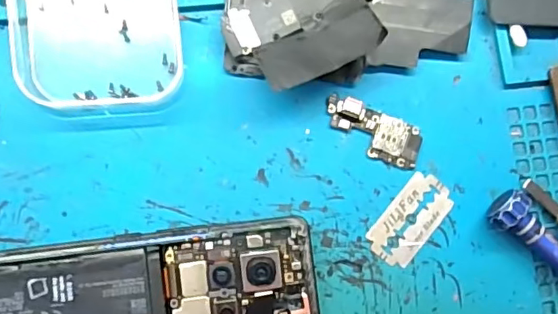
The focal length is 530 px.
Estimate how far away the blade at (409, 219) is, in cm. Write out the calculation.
Edge pixels: (440, 182), (379, 257)
Real size ≈ 4.2 cm
Size in pixels = √((440 - 379)² + (257 - 182)²) = 97 px
Depth = focal length · real size / size in pixels = 530 · 4.2 / 97 = 22.9 cm
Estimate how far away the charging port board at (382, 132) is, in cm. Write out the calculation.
Edge pixels: (326, 109), (419, 152)
Real size ≈ 4.4 cm
Size in pixels = √((419 - 326)² + (152 - 109)²) = 102 px
Depth = focal length · real size / size in pixels = 530 · 4.4 / 102 = 22.9 cm
